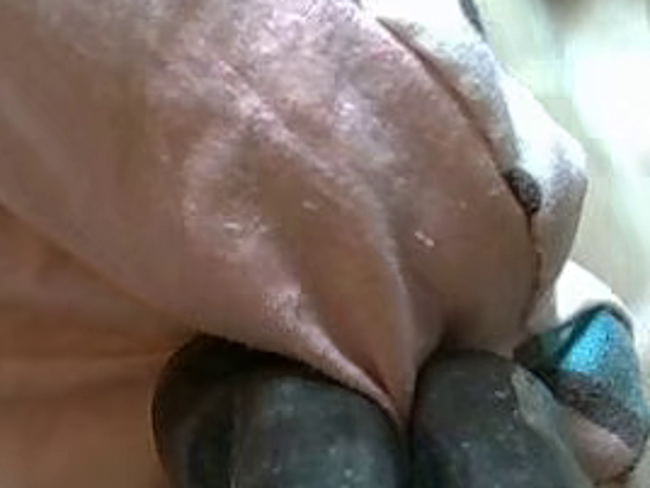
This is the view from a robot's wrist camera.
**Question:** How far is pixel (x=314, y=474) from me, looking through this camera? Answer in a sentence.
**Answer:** Its depth is about 6.6 centimeters.

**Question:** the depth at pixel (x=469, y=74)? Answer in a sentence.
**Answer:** Pixel (x=469, y=74) sits about 8.3 centimeters away.

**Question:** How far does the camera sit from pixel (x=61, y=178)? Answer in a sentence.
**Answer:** The camera is 8.5 centimeters from pixel (x=61, y=178).

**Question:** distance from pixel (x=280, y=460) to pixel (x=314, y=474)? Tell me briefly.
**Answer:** Around 0.3 centimeters, point to point.

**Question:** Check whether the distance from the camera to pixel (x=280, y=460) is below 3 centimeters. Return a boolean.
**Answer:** False

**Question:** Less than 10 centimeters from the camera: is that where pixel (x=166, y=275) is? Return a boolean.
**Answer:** True

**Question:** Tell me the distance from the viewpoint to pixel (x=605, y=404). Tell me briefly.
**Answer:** Looks like 10.2 centimeters.

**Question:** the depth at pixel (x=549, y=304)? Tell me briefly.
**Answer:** Looks like 9.9 centimeters.

